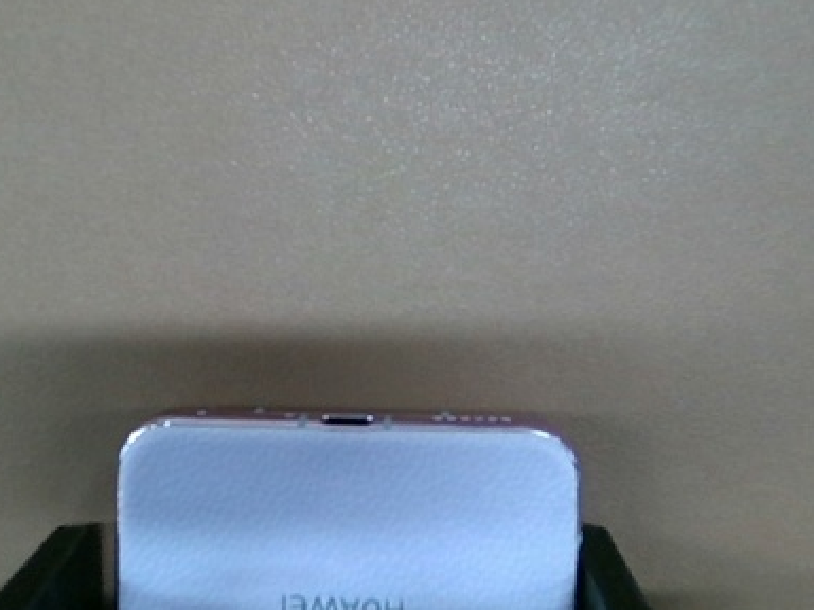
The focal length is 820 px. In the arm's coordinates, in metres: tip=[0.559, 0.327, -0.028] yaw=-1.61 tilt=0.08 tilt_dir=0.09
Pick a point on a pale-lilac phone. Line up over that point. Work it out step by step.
Pale-lilac phone: at (348, 515)
Spot straight below the gripper: (332, 548)
Offset right in the image: about 0.006 m
Offset up in the image: about 0.019 m
Image right, in the arm's axes = (cos(yaw), sin(yaw)) = (cos(-1.61), sin(-1.61)) = (-0.039, -0.999)
Image up, in the arm's axes = (-sin(yaw), cos(yaw)) = (0.999, -0.039)
Move = offset right * image right + offset up * image up = 0.006 * (-0.039, -0.999) + 0.019 * (0.999, -0.039) = (0.019, -0.007) m
Target = tip + move = (0.559, 0.327) + (0.019, -0.007) = (0.578, 0.320) m
Length of the move = sqrt(0.019^2 + (-0.007)^2) = 0.02025 m
Already lined up (within 0.02 m)? 0.02025 >= 0.02, so no
